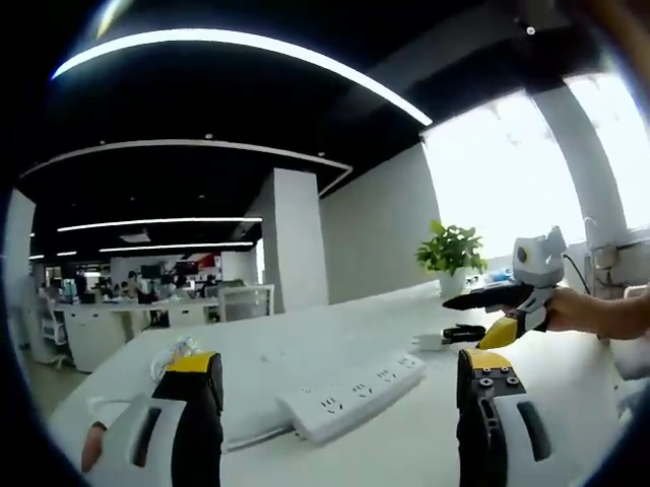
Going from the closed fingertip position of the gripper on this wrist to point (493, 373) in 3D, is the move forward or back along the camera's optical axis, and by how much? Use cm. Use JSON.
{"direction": "back", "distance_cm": 5.9}

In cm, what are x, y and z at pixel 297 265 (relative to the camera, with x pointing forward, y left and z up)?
(286.8, 51.5, -11.7)

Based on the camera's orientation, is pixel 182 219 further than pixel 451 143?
Yes

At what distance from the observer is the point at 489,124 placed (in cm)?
163.1

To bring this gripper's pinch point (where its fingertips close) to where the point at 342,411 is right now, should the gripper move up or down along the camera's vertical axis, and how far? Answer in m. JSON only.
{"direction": "down", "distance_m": 0.111}

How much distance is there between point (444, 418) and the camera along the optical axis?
0.159m

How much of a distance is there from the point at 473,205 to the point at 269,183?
278.6 centimetres

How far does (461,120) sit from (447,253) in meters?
2.218

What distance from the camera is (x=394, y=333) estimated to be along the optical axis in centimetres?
51.5

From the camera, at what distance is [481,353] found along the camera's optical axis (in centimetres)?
8.5

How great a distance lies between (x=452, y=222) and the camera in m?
2.253

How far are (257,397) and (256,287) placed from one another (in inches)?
52.45

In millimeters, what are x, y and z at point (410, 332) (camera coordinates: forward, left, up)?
(500, -192, -192)

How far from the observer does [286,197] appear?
291.2cm

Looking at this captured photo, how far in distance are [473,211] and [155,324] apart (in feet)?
16.002

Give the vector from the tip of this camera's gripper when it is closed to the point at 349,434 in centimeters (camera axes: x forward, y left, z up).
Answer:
(4.2, -1.8, -13.5)

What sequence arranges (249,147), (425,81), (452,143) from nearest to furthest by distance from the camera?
(425,81) < (452,143) < (249,147)

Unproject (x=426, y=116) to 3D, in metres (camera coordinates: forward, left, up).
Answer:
(1.901, -1.030, 1.598)

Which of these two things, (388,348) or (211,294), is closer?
(388,348)

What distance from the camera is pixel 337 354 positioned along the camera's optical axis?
422mm

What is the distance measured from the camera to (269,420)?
7.70 inches

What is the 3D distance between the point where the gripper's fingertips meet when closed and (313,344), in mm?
421

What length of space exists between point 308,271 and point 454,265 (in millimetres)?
2290

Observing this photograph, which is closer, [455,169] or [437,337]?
[437,337]

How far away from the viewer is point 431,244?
3.261ft

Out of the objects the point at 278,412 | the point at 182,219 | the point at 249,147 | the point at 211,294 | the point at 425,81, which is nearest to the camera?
the point at 278,412

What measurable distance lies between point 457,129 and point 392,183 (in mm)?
1229
